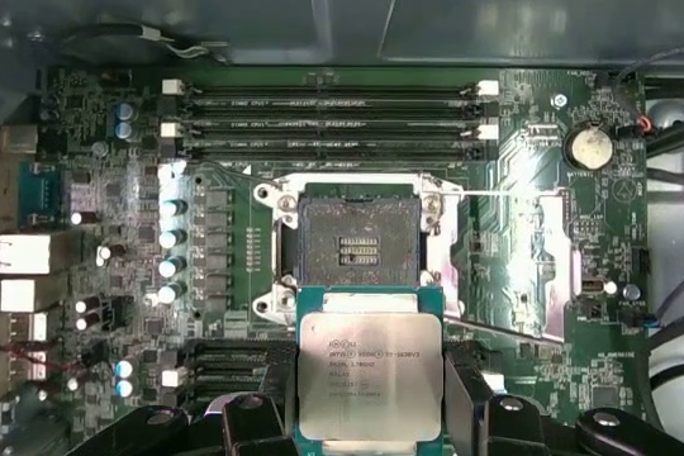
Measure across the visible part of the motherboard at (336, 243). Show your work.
Actual size ≈ 28.0 cm
Endpoints: (80, 253), (646, 233)
Size in pixels = √((646 − 80)² + (253 − 233)²) = 566 px
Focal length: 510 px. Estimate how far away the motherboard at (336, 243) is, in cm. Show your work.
Depth = focal length × actual size / size in pixels = 510 × 28.0 / 566 = 25.2 cm
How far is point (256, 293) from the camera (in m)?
0.25
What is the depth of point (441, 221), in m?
0.24
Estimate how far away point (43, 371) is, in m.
0.23
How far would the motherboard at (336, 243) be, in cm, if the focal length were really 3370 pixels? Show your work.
Depth = focal length × actual size / size in pixels = 3370 × 28.0 / 566 = 166.7 cm
